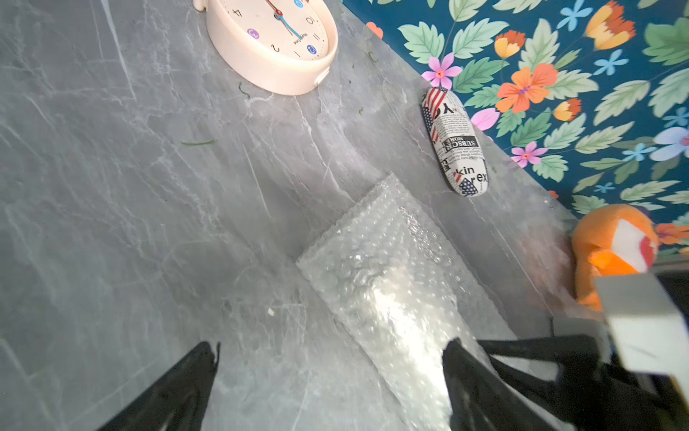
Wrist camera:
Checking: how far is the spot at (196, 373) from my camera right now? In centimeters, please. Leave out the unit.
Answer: 7.9
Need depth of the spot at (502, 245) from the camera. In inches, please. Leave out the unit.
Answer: 13.7
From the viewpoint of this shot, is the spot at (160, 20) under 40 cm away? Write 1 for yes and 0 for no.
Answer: 1
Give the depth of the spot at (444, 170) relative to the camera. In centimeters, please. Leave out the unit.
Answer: 32.6
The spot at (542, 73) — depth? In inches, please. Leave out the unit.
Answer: 14.9
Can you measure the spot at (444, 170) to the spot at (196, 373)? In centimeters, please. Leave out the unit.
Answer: 33.2
